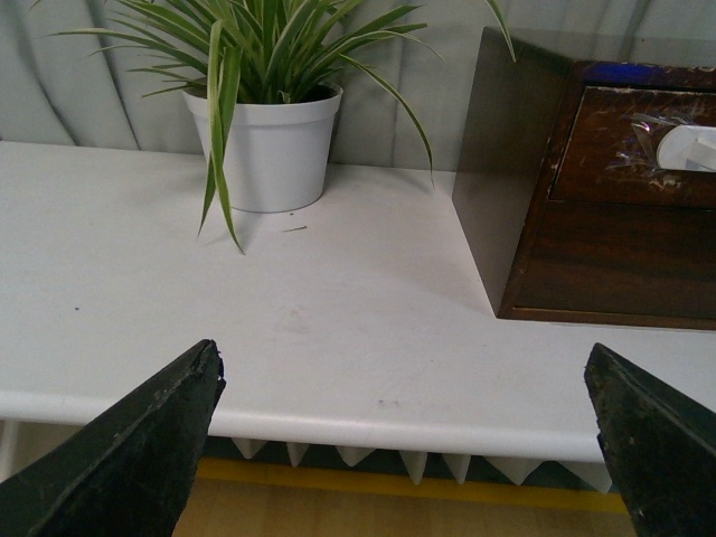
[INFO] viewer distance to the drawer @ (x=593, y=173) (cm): 32.1
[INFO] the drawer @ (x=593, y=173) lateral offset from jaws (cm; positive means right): 16.2
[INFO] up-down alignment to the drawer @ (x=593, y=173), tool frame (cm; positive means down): 2.8
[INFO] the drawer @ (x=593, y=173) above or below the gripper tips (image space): above
